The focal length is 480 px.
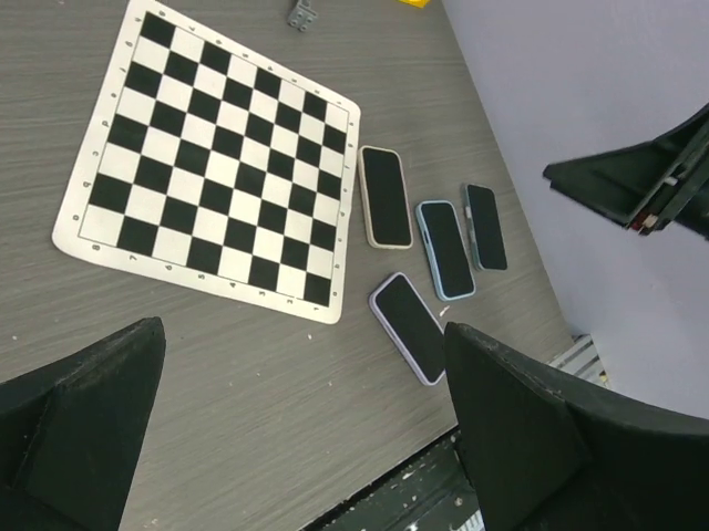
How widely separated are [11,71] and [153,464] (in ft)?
1.364

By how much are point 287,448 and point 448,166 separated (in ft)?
1.701

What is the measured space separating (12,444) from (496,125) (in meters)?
0.966

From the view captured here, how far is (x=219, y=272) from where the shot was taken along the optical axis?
52.7 centimetres

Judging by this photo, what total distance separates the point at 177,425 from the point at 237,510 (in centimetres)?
10.9

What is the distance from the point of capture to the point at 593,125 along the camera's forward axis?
815 millimetres

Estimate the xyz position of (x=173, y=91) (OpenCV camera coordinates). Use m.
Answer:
(-0.214, -0.206, 0.547)

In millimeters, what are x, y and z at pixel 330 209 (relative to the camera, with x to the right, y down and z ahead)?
(-33, -75, 642)

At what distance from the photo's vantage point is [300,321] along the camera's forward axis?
0.575 meters

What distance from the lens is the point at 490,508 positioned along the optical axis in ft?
0.371

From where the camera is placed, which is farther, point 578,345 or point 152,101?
point 578,345

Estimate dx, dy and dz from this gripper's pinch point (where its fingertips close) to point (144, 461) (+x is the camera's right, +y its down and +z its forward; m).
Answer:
(-0.183, 0.169, 0.289)

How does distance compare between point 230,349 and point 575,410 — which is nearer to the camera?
point 575,410

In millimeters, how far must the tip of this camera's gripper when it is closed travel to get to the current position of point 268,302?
416

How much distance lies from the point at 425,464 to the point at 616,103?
62.1 centimetres

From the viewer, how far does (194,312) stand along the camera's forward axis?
0.501 metres

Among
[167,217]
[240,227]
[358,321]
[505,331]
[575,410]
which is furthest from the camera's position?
[505,331]

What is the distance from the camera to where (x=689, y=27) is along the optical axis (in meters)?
0.698

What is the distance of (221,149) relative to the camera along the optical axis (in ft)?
1.857

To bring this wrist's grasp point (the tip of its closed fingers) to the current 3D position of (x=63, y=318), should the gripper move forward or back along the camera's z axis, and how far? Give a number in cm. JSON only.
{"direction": "forward", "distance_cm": 27.7}

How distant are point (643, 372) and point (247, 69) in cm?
82.0

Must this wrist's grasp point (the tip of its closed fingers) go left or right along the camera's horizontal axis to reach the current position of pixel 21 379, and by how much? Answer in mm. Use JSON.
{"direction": "left", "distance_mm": 49}

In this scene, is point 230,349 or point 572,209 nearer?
point 230,349

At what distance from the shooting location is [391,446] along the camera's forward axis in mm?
610

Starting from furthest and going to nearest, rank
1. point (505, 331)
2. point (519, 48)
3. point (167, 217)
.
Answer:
point (519, 48)
point (505, 331)
point (167, 217)

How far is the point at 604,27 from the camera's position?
0.768m

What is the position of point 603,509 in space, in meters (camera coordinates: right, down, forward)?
(0.036, 0.035, 0.072)
